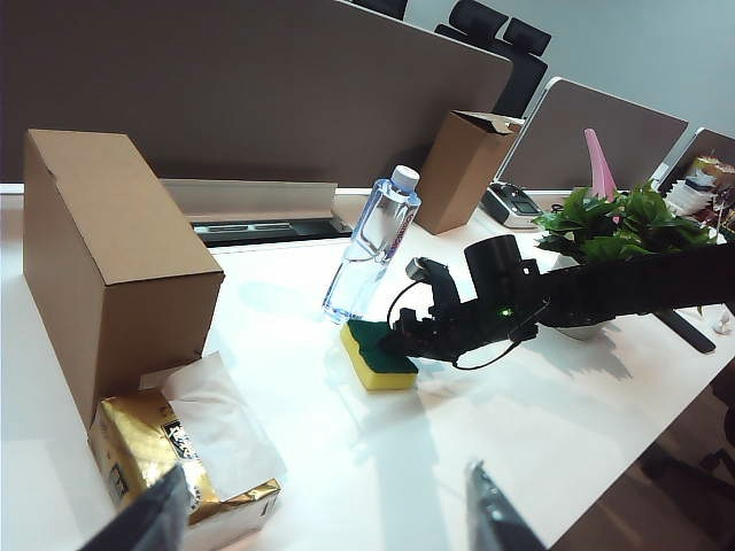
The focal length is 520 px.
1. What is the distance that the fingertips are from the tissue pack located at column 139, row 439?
369 mm.
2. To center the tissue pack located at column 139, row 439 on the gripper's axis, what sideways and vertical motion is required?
Left: 178 mm; down: 229 mm.
